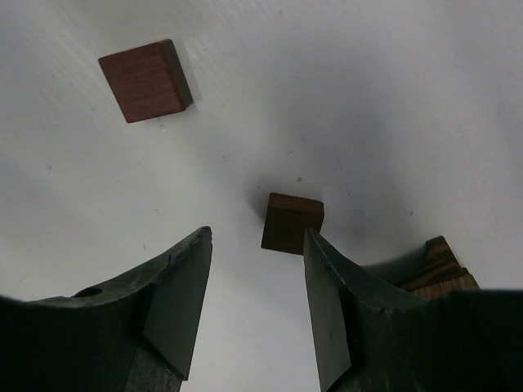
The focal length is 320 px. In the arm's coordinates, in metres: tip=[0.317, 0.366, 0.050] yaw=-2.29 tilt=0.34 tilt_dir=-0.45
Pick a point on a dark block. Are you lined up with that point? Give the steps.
Dark block: pixel (291, 222)
Going straight down, the gripper lands at: (263, 201)
Offset right in the picture ≈ 0.015 m
Offset up in the picture ≈ -0.007 m
Picture right, in the arm's axes = (cos(yaw), sin(yaw)) = (cos(-2.29), sin(-2.29)) = (-0.659, -0.752)
Picture up, in the arm's axes = (-sin(yaw), cos(yaw)) = (0.752, -0.659)
Move = offset right * picture right + offset up * picture up = 0.015 * (-0.659, -0.752) + (-0.007) * (0.752, -0.659) = (-0.015, -0.007) m
New position = tip + move = (0.317, 0.366) + (-0.015, -0.007) = (0.302, 0.359) m
Distance to move = sqrt((-0.015)^2 + (-0.007)^2) = 0.017 m
Lined up (within 0.02 m)? 0.017 < 0.02, so yes
